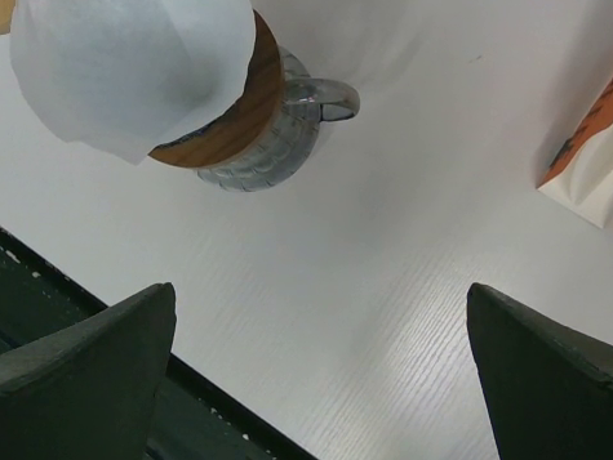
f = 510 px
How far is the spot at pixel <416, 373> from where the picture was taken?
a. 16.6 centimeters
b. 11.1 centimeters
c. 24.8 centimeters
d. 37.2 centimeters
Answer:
d
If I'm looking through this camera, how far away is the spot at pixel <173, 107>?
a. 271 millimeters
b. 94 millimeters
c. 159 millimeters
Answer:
a
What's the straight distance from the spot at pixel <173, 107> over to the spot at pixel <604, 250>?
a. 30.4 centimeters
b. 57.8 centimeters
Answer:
a
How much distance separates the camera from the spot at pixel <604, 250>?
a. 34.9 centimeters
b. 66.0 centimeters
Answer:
a
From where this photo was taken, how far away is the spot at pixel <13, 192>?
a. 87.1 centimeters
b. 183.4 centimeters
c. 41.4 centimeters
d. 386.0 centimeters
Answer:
c
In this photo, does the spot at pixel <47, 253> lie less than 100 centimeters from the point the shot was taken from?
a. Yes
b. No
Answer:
a
